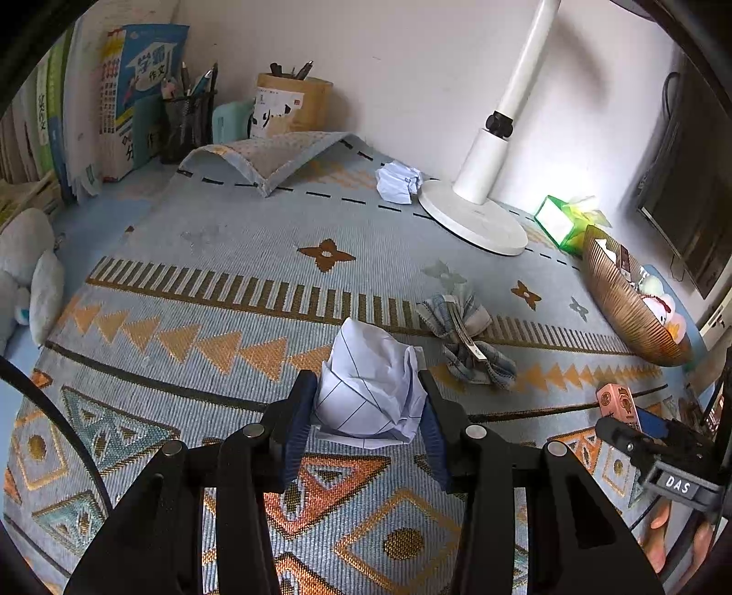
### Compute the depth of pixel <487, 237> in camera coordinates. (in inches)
~10.8 in

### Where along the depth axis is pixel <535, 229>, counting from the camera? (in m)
~0.400 m

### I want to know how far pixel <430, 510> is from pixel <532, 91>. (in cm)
~50.8 cm

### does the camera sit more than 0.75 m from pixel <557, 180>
no

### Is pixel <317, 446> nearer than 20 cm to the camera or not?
yes

